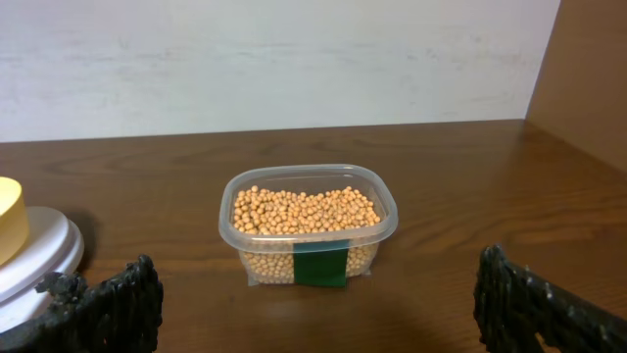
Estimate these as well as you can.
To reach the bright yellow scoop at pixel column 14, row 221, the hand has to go left.
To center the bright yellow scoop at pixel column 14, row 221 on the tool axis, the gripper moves 25.6 centimetres left and 7.8 centimetres down.
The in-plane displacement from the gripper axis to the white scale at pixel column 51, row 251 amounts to 23.6 centimetres left and 11.1 centimetres down.
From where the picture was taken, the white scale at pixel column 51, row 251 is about 28.6 centimetres away.
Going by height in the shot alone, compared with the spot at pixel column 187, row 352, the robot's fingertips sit higher.
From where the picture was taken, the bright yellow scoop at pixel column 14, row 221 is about 27.1 centimetres away.
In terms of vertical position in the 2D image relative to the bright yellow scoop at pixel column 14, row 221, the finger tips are further down.
